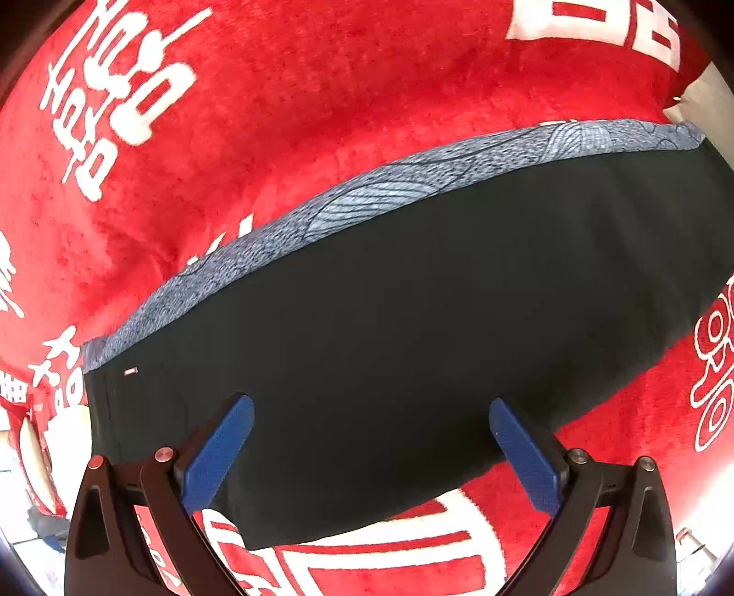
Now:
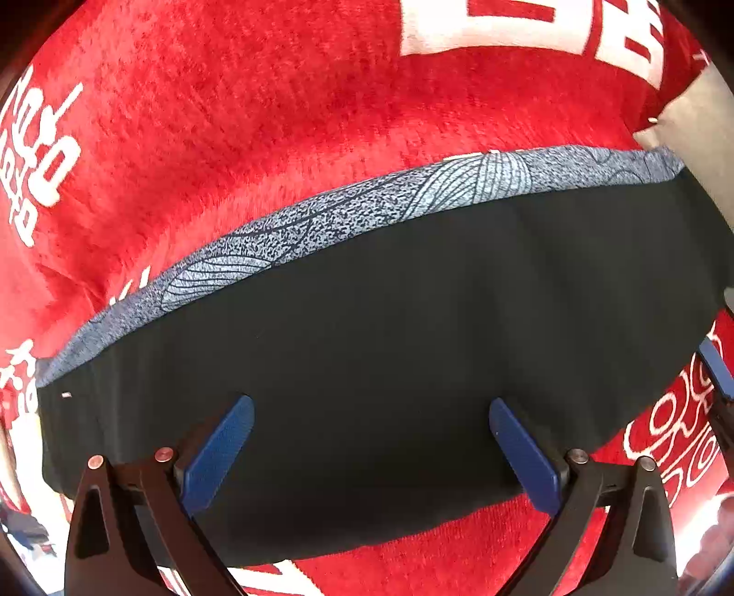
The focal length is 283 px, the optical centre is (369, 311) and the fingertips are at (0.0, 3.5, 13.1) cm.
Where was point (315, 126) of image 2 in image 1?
[433, 87]
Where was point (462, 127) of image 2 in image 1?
[544, 100]
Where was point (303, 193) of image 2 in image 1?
[434, 141]
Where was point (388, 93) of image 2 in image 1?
[491, 67]
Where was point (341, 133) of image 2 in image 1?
[455, 95]
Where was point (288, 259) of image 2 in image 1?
[453, 187]
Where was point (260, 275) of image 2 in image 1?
[424, 202]
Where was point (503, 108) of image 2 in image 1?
[572, 86]
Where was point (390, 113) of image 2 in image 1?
[491, 83]
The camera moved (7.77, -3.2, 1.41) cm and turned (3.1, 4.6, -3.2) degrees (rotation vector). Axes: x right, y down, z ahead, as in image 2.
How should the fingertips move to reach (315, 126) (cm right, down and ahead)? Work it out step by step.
Match in image 1: (433, 87)
Lens distortion: too large to triangulate
Depth ≈ 14.9 cm
Right of the camera ≈ -3.4 cm
Down from the camera ≈ -11.7 cm
Offset = (right, down, depth) - fingertips = (-3.4, -11.7, 14.9) - (0.0, 3.5, 13.1) = (-3.4, -15.2, 1.8) cm
Would closing now pinch that exact spot? no
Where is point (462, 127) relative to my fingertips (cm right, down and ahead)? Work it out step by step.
Match in image 1: (544, 100)
Lens distortion: too large to triangulate
Depth ≈ 15.3 cm
Right of the camera ≈ 6.2 cm
Down from the camera ≈ -12.3 cm
Offset = (right, down, depth) - fingertips = (6.2, -12.3, 15.3) - (0.0, 3.5, 13.1) = (6.2, -15.8, 2.2) cm
Would closing now pinch that exact spot? no
